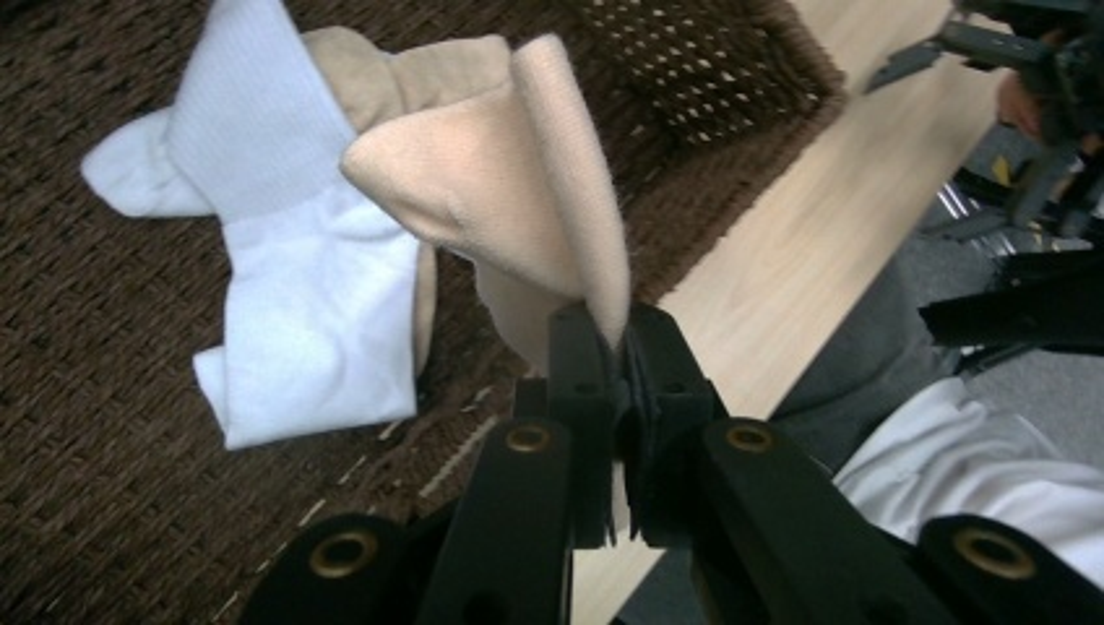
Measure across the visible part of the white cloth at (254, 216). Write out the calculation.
Real size ≈ 15.7 cm
Endpoints: (183, 80), (363, 424)
Size in the image = √((363 - 183)² + (424 - 80)²) = 388 px
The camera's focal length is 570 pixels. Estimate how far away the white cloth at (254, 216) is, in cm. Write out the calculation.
Depth = focal length · real size / size in the image = 570 · 15.7 / 388 = 23.1 cm
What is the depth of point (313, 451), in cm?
26.6
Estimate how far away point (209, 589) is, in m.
0.253
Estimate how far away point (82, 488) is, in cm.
23.7
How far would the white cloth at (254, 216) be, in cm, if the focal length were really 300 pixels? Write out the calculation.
Depth = focal length · real size / size in the image = 300 · 15.7 / 388 = 12.1 cm
